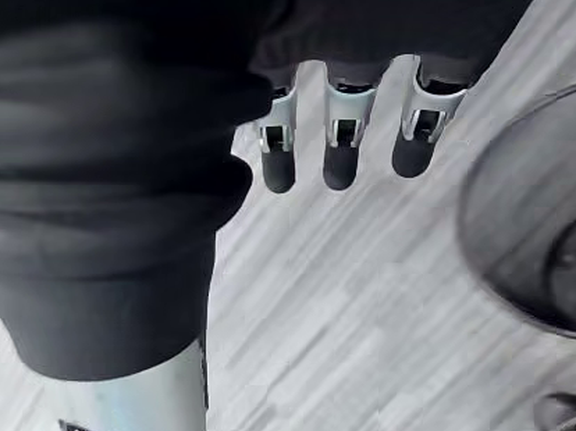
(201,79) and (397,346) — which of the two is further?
(397,346)

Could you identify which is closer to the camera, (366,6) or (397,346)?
(366,6)

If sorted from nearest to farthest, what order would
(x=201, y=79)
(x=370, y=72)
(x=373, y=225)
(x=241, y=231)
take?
(x=201, y=79) < (x=370, y=72) < (x=373, y=225) < (x=241, y=231)

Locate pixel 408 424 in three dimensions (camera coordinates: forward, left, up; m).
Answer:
(0.583, -0.176, -0.304)

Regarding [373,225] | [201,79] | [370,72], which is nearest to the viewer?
[201,79]

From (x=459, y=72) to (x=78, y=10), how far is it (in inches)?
3.26

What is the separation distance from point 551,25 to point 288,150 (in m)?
0.665

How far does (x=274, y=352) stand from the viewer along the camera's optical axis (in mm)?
787

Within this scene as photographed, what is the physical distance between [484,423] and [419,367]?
0.361 feet

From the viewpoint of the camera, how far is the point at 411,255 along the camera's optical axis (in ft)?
2.203

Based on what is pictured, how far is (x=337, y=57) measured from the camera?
74 millimetres

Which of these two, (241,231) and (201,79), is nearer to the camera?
(201,79)

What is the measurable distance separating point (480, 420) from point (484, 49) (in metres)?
0.575

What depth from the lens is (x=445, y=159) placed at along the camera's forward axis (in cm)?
69.1

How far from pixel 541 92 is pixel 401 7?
67.3cm

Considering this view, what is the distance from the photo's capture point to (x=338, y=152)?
7.31 inches

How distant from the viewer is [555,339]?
0.506 metres

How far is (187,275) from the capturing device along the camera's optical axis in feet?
0.185

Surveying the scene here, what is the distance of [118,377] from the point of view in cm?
5.8

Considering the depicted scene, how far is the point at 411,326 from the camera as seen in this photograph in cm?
63.0

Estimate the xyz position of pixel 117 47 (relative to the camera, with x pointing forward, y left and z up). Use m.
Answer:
(0.040, 0.015, 0.015)

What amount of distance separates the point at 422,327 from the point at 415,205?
20.2cm

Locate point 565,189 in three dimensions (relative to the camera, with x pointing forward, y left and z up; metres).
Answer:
(0.556, -0.357, 0.032)
